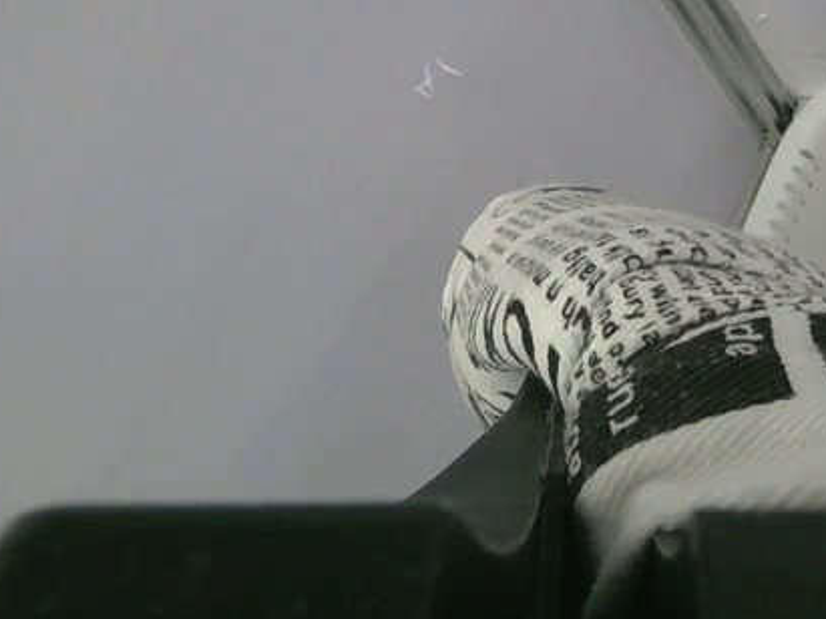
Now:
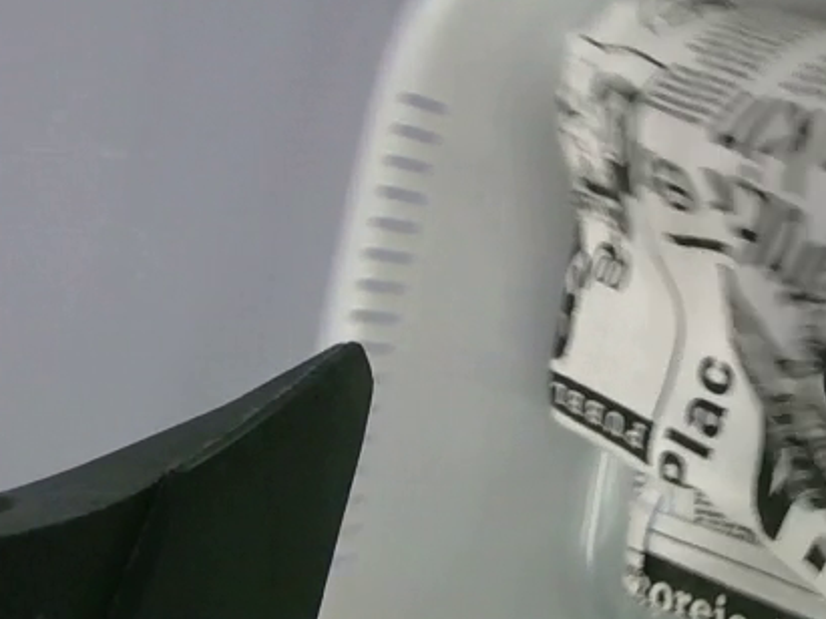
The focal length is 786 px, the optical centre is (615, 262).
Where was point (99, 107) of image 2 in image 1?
[557, 127]
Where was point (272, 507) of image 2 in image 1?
on the gripper
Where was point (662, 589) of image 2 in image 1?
out of view
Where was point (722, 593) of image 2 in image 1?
out of view
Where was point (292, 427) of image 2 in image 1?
on the gripper
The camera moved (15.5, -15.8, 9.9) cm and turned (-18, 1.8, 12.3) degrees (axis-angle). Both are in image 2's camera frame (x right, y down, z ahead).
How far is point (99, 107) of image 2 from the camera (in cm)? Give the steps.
Match in image 1: (557, 127)
Lens distortion: small
With the camera's turn undone = (557, 127) rotated by (18, -1.8, -12.3) degrees = (465, -129)
Parallax in x = 465 - 99 = 366 px
Pixels from centre = 465 - 615 = -150 px
Depth = (focal length · move right - pixels from centre · move ahead) / parallax = (786 · 15.5 - (-150) · 9.9) / 366 = (12183 - (-1485)) / 366 = 13668 / 366 = 37.3 cm
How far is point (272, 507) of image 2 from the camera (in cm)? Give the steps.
Match in image 1: it moves with the camera, so can't triangulate
Depth by eye ≈ 10.4 cm
